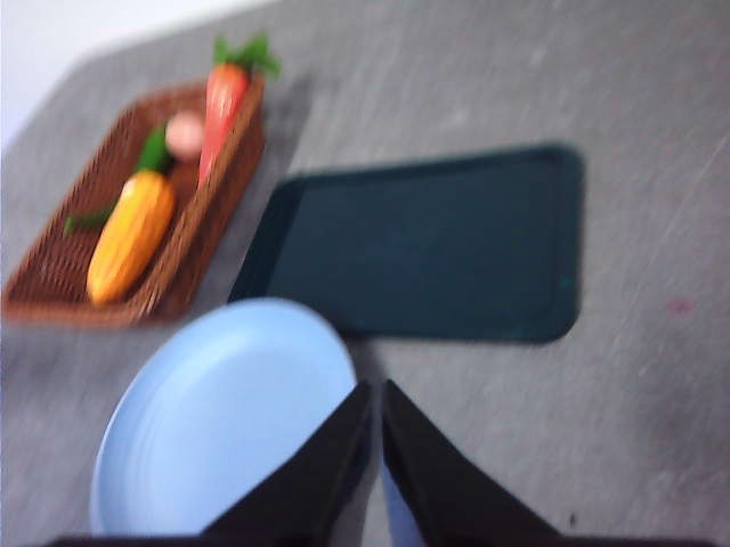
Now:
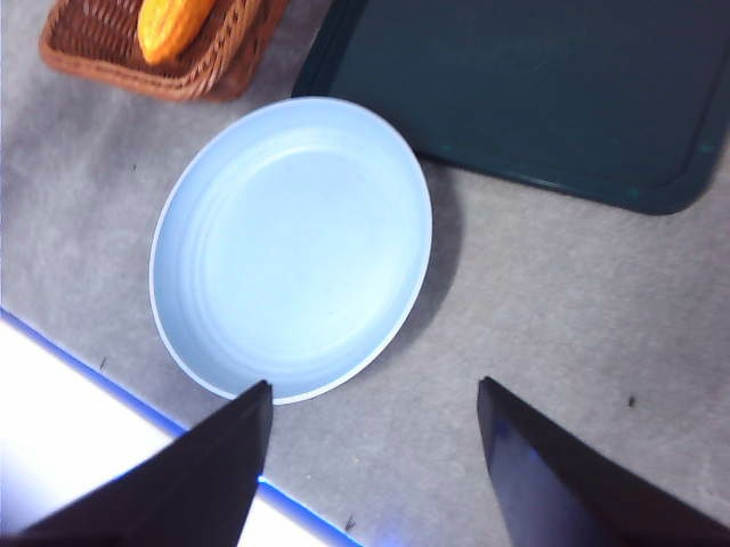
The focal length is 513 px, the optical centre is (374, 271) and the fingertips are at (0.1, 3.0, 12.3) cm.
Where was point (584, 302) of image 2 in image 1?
[506, 433]
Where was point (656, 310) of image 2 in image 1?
[569, 427]
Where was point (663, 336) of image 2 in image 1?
[582, 450]
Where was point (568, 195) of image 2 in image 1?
[470, 341]
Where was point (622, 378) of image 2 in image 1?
[558, 500]
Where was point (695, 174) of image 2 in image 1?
[564, 305]
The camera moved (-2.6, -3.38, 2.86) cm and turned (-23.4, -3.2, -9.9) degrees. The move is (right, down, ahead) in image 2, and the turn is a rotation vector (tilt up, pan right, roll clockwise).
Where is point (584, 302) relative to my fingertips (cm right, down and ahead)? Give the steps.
Match in image 1: (506, 433)
Lens distortion: small
Without the rotation = (506, 433) rotated by (23.4, 3.2, 9.9) degrees = (519, 242)
Parallax in x = 519 - 584 = -65 px
Pixels from centre = 519 - 374 = 145 px
Depth = (focal length * move right - pixels from centre * move ahead) / parallax = (513 * (-2.6) - 145 * 2.86) / (-65) = (-1333.8 - 414.7) / (-65) = -1748.5 / (-65) = 26.9 cm
Right of the camera = (x - centre x) * depth / focal length = (584 - 374) * 26.9 / 513 = 11.0 cm
Down from the camera = (y - centre y) * depth / focal length = (302 - 271) * 26.9 / 513 = 1.6 cm
Offset = (right, down, depth) - fingertips = (11.0, 1.6, 26.9) - (0.1, 3.0, 12.3) = (10.9, -1.4, 14.6) cm
Between the fingers? no
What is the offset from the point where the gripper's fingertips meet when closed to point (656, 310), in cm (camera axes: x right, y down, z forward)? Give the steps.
Match in image 1: (569, 427)
Lens distortion: small
Without the rotation = (569, 427) rotated by (23.4, 3.2, 9.9) degrees = (581, 247)
Parallax in x = 581 - 656 = -75 px
Pixels from centre = 581 - 374 = 207 px
Depth = (focal length * move right - pixels from centre * move ahead) / parallax = (513 * (-2.6) - 207 * 2.86) / (-75) = (-1333.8 - 592.02) / (-75) = -1925.82 / (-75) = 25.7 cm
Right of the camera = (x - centre x) * depth / focal length = (656 - 374) * 25.7 / 513 = 14.1 cm
Down from the camera = (y - centre y) * depth / focal length = (310 - 271) * 25.7 / 513 = 2.0 cm
Offset = (right, down, depth) - fingertips = (14.1, 2.0, 25.7) - (0.1, 3.0, 12.3) = (14.0, -1.0, 13.4) cm
Between the fingers? no
